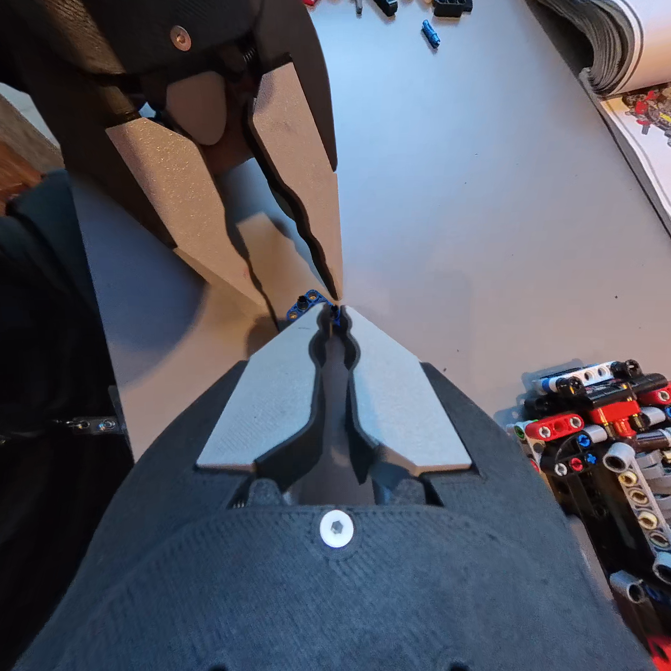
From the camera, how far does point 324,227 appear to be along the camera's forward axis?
13.5cm

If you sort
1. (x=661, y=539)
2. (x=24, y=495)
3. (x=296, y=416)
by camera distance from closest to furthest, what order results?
1. (x=296, y=416)
2. (x=661, y=539)
3. (x=24, y=495)

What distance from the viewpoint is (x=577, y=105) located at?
0.703ft

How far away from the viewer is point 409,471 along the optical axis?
0.209ft

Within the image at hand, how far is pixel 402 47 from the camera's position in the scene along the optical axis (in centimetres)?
22.1

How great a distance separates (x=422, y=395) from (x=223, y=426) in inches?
2.19

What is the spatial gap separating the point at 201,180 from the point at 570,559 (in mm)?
148

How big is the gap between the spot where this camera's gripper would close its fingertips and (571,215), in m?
0.177

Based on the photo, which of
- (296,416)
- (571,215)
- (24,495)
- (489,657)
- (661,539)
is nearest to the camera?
(489,657)

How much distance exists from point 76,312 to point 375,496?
0.266 meters

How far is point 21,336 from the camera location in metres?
0.181

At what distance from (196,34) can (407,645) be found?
6.21 inches

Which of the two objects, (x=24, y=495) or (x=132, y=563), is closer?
(x=132, y=563)

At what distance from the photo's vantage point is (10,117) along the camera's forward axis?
68.2cm

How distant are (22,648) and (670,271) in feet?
1.548

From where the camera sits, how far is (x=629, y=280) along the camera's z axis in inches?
7.08

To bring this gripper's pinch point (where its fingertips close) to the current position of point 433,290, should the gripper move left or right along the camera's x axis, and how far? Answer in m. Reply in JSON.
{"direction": "right", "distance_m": 0.060}

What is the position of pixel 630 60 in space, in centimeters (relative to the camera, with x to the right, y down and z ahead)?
(19.7, -18.3, 18.8)

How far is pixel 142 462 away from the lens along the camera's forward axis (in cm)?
6.4

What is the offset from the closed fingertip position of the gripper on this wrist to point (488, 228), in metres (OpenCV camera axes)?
(0.101, -0.056, 0.032)

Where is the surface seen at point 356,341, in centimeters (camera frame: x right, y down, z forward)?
(0.8, 0.2, 10.6)

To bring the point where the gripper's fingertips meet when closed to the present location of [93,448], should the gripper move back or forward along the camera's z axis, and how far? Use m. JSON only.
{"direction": "forward", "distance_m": 0.041}

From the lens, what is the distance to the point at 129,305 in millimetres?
162

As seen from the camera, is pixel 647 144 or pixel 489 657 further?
pixel 647 144

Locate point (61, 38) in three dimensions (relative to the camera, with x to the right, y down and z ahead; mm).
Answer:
(-77, -83, 79)

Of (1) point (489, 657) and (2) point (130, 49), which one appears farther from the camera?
(2) point (130, 49)

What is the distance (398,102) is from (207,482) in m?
0.262
